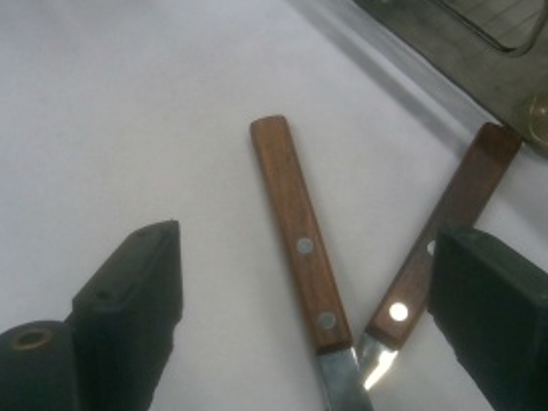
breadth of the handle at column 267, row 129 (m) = 0.013
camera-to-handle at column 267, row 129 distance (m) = 0.177
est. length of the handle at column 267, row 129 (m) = 0.093
